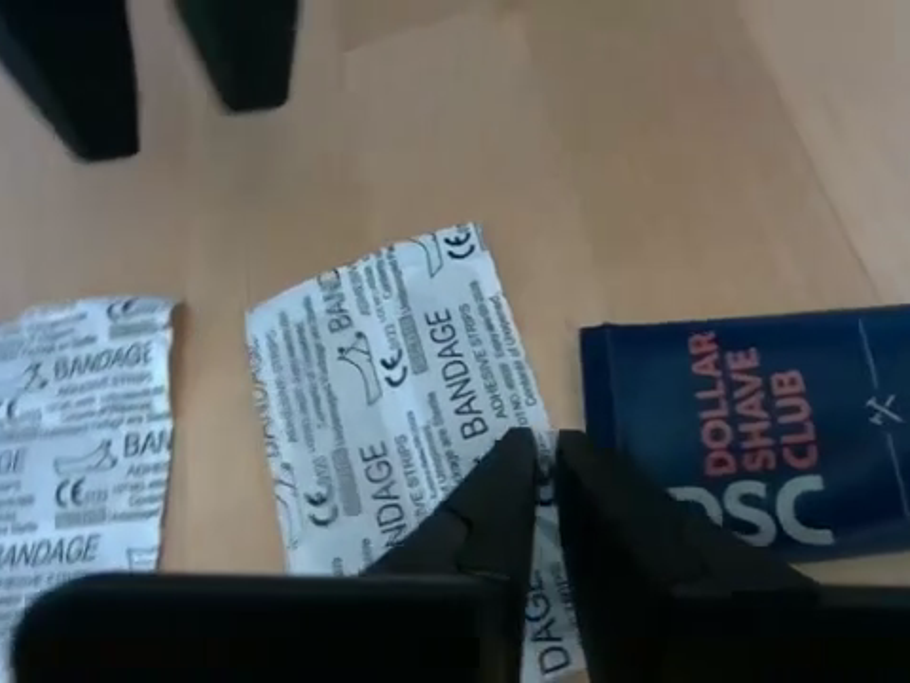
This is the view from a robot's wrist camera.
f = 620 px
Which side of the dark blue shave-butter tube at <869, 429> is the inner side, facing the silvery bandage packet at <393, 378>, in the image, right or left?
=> Left.
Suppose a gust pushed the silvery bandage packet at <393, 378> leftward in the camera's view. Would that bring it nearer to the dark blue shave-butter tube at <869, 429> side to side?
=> No.
